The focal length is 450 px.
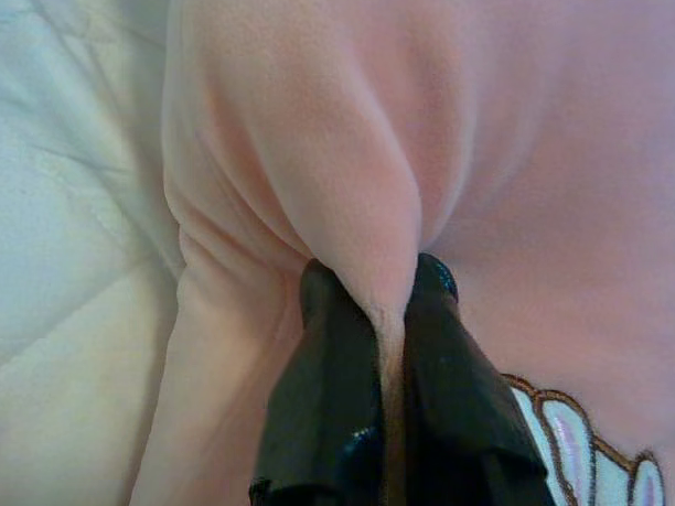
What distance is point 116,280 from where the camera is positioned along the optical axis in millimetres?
140

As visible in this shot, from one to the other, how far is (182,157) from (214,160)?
1.7 centimetres

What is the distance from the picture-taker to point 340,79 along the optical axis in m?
0.069

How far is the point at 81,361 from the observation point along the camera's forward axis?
0.404 ft

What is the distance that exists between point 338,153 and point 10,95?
0.139 metres

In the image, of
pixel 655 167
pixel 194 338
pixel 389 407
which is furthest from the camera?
pixel 194 338

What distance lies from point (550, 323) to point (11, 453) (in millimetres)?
128

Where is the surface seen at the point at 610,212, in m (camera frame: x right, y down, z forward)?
(0.058, -0.009, 0.095)

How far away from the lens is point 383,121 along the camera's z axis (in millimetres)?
73

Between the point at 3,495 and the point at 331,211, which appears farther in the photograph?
the point at 3,495

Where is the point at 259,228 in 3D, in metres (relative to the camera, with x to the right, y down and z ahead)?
(-0.017, -0.005, 0.101)

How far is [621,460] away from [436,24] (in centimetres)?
9.4

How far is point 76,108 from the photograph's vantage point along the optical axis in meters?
0.163

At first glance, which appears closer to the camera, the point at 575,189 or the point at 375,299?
the point at 375,299

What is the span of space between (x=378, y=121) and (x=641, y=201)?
2.45 inches

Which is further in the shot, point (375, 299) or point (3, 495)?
point (3, 495)

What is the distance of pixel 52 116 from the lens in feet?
0.510

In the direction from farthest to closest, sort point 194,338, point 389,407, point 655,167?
point 194,338 → point 655,167 → point 389,407

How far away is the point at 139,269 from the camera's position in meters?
0.147

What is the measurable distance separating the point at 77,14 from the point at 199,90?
151mm

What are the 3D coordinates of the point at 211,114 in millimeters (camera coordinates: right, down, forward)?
(-23, -25, 83)

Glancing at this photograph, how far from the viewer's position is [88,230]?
14.3 cm

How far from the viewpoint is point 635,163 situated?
91mm
